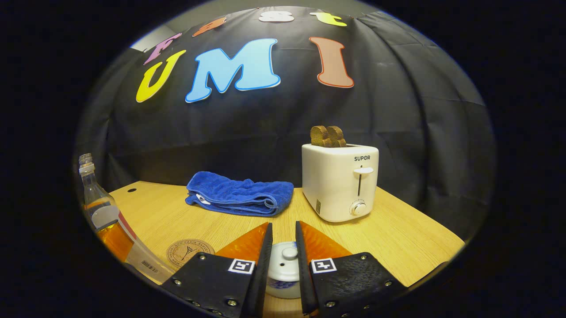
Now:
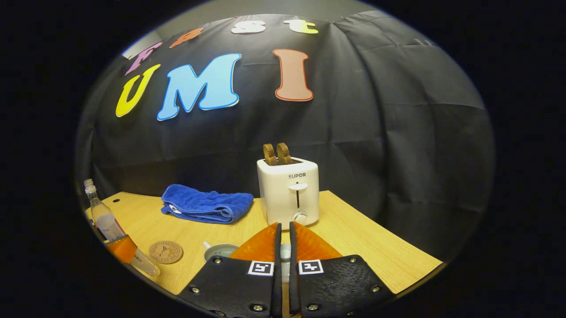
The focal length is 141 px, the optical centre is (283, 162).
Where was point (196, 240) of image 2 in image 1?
[231, 237]
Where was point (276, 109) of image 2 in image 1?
[317, 94]
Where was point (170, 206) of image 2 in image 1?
[197, 195]
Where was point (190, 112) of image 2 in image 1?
[224, 93]
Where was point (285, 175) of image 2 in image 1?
[351, 157]
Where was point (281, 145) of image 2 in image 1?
[334, 127]
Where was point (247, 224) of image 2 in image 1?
[292, 216]
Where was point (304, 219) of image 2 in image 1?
[362, 209]
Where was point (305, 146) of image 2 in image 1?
[349, 133]
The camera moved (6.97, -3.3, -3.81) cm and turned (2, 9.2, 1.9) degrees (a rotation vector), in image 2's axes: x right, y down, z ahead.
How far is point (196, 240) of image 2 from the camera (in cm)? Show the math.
Match in image 1: (231, 237)
Lens distortion: too large to triangulate
Depth by eye ≈ 22.3 cm
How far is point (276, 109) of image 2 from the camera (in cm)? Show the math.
Match in image 1: (317, 94)
Lens distortion: too large to triangulate
Depth by eye ≈ 47.4 cm
